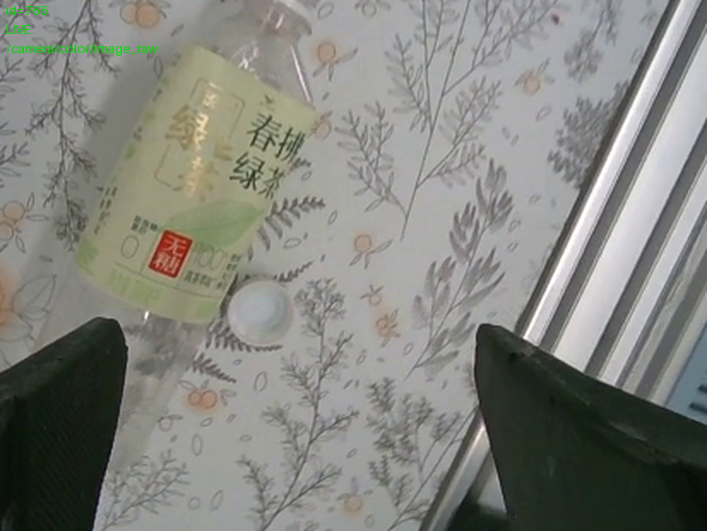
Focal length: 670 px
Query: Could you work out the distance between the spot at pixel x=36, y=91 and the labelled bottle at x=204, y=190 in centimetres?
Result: 10.1
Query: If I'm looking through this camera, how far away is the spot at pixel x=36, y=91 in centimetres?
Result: 27.9
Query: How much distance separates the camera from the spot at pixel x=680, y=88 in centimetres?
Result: 33.1
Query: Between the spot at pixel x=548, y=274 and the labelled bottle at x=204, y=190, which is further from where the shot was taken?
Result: spot at pixel x=548, y=274
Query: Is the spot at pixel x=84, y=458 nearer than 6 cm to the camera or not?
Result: No
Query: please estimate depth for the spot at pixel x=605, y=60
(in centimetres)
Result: 32.1
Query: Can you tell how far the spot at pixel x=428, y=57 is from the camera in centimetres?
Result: 30.6
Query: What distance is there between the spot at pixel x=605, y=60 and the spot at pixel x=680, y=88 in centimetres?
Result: 4.1
